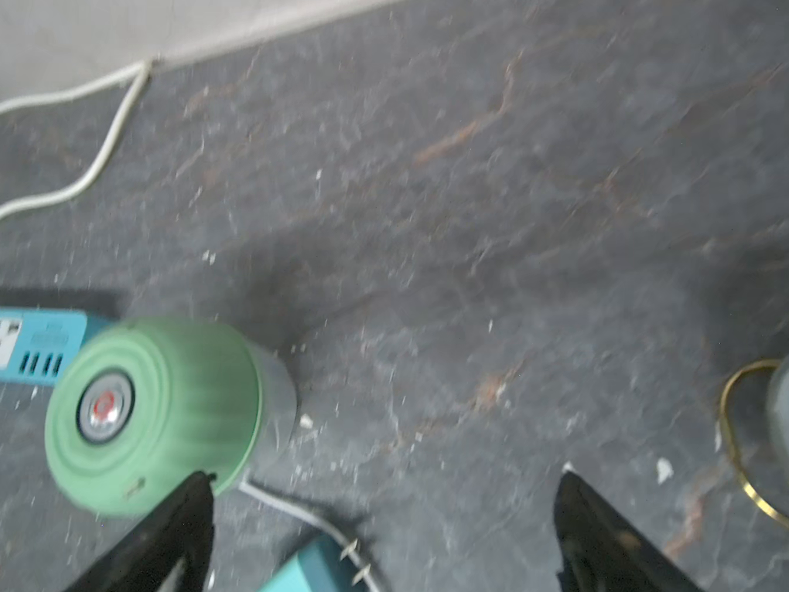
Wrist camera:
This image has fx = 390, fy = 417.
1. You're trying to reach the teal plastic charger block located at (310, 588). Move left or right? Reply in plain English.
Measured against the claw, the teal plastic charger block located at (310, 588) lies left.
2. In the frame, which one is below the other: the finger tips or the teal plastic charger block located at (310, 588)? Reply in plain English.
In the frame, the teal plastic charger block located at (310, 588) is below the finger tips.
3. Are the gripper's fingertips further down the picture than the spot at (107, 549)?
No.
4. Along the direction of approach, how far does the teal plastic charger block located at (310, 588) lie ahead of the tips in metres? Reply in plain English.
The teal plastic charger block located at (310, 588) lies ahead of the gripper tips, along the gripper axis, by 0.053 m.
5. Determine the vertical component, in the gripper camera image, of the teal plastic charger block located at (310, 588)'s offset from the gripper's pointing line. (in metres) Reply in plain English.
According to the wrist camera, the teal plastic charger block located at (310, 588) sits relative to the claw's center line at 0.149 m down.
